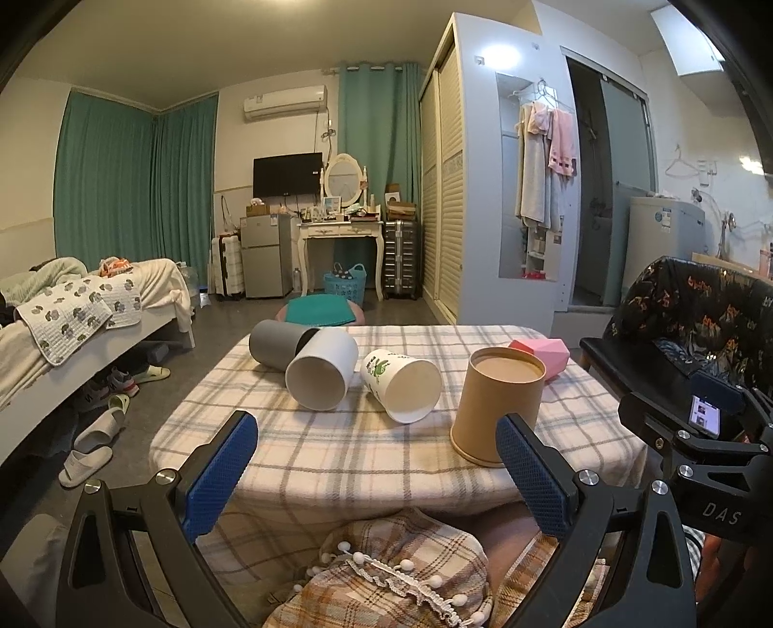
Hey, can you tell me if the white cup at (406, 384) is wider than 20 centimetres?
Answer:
no
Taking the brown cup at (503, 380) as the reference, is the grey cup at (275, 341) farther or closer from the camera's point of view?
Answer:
farther
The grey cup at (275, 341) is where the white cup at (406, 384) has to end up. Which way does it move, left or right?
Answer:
left
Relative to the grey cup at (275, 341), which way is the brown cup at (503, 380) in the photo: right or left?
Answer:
right
